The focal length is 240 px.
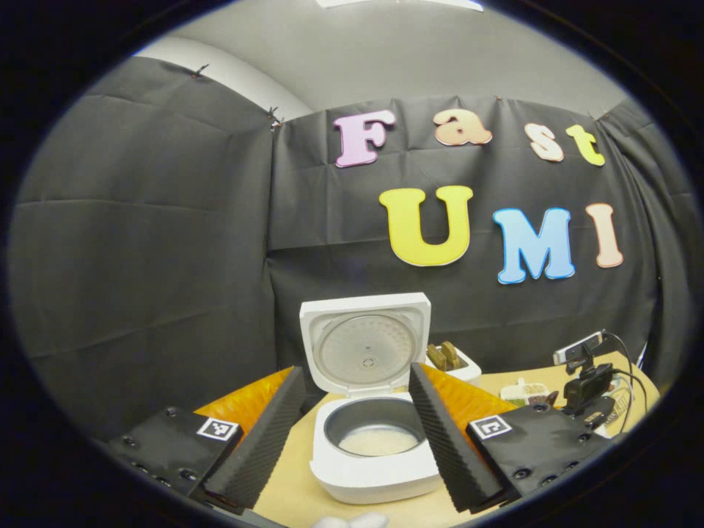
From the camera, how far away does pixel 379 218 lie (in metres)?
0.915

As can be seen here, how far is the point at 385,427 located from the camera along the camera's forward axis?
436 mm

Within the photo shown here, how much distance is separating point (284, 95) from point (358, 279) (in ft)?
9.301

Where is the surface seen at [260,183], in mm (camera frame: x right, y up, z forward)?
(-448, 446, 1023)

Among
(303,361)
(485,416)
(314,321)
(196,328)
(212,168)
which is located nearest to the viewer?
(485,416)

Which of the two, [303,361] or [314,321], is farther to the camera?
[303,361]

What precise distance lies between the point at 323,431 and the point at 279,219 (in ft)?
3.184

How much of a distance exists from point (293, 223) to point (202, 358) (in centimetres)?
74.6

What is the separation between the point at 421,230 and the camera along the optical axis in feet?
2.844

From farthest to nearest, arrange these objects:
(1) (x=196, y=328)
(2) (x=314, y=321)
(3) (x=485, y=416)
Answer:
(1) (x=196, y=328) → (2) (x=314, y=321) → (3) (x=485, y=416)

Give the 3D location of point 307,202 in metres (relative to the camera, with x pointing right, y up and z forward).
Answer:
(-0.201, 0.314, 1.010)

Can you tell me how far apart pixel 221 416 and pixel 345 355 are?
0.404 meters

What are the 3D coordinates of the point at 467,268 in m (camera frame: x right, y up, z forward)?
(0.437, -0.016, 0.810)

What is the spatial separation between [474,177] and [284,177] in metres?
0.874

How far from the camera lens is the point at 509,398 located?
1.524 feet

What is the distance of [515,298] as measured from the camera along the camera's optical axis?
745 mm

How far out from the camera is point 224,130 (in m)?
0.769

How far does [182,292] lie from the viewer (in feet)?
2.007

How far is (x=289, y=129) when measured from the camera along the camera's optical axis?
1.087m

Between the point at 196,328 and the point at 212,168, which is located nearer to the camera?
the point at 196,328

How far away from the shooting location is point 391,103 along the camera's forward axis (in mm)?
926

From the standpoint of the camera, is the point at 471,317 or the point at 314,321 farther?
the point at 471,317

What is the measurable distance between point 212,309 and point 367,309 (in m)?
0.613
